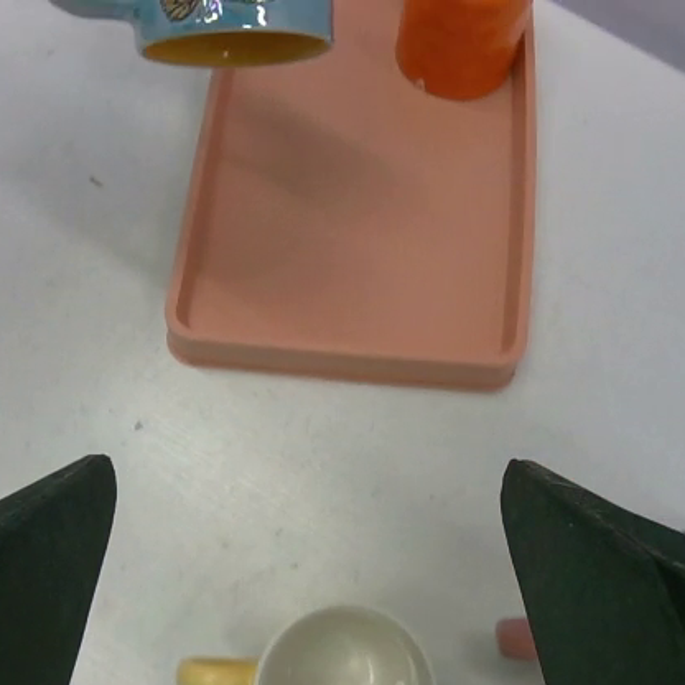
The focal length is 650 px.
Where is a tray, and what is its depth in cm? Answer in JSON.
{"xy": [354, 246], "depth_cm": 44.0}
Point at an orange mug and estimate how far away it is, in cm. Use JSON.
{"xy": [458, 45], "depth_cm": 43.3}
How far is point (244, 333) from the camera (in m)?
0.416
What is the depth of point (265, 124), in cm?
46.6
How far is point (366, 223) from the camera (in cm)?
44.6
